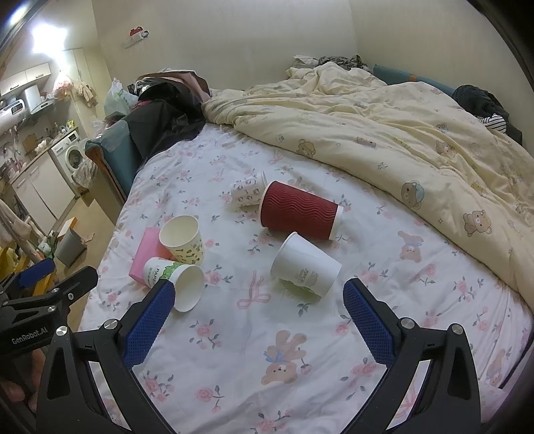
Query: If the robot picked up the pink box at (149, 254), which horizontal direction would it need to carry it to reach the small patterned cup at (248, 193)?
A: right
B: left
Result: A
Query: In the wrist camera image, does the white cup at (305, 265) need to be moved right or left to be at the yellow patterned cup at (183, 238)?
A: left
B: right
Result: A
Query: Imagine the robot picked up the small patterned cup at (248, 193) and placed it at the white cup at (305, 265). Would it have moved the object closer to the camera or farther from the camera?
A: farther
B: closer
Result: B
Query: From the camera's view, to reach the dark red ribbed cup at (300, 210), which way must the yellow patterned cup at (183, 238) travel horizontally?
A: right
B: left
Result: A
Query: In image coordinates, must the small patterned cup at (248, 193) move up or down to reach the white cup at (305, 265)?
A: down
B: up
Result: A
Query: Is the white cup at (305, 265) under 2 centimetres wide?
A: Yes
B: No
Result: B
